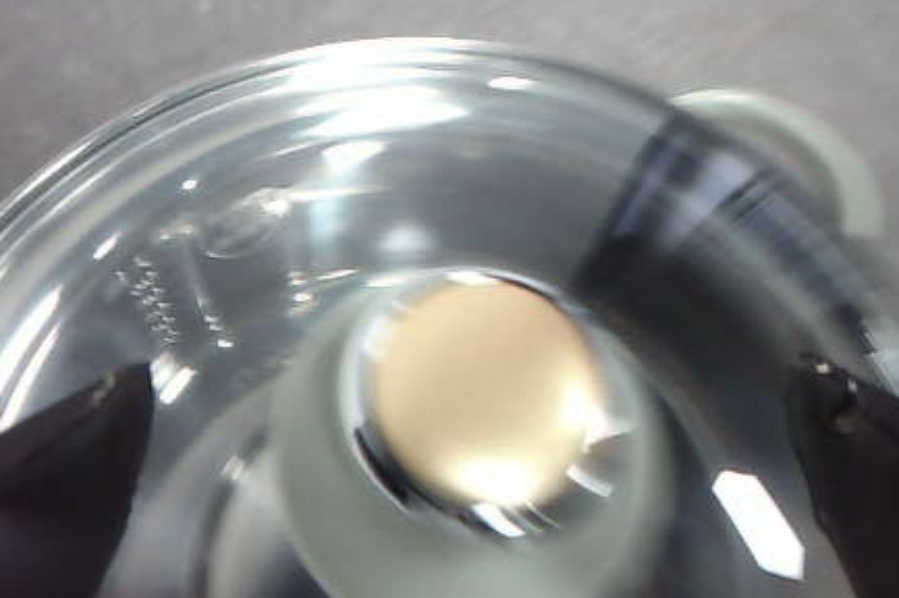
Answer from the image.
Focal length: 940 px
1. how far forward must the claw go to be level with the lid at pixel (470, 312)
roughly 3.5 cm
